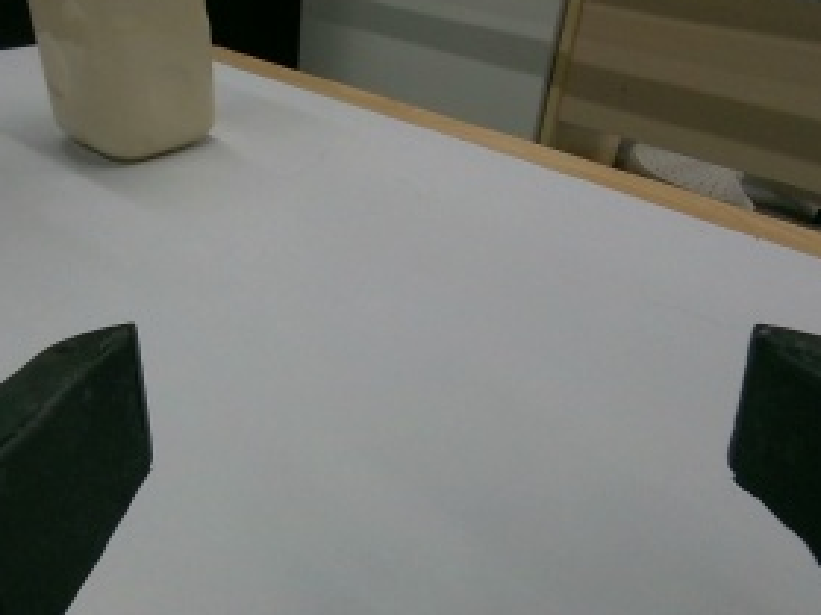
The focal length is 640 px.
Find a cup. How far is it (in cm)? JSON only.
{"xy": [116, 7], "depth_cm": 33.0}
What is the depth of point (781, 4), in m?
1.142
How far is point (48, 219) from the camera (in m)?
0.321
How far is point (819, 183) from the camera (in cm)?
123.7
